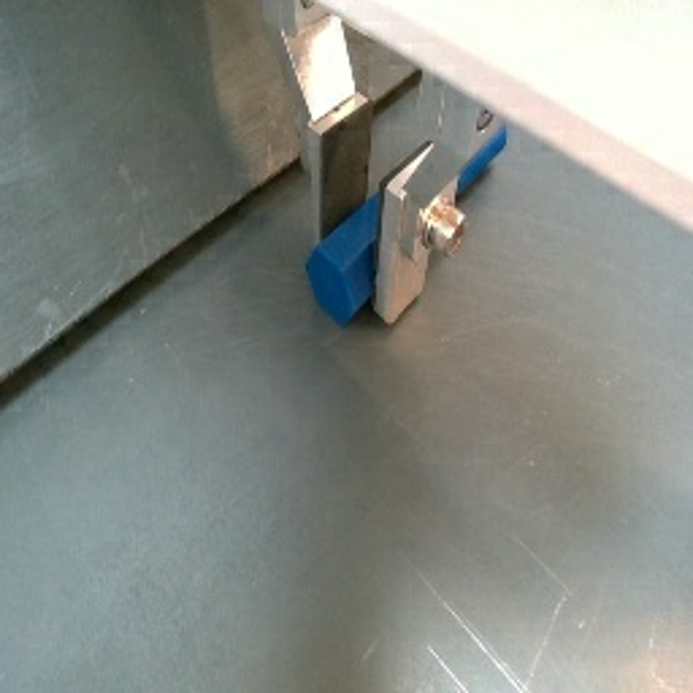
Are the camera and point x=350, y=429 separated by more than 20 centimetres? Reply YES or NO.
NO

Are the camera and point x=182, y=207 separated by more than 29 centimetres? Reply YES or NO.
NO

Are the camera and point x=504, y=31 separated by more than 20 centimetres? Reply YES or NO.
NO

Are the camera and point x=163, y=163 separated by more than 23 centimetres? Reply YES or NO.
NO

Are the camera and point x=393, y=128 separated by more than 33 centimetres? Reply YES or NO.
NO

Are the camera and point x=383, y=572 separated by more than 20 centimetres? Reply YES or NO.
NO

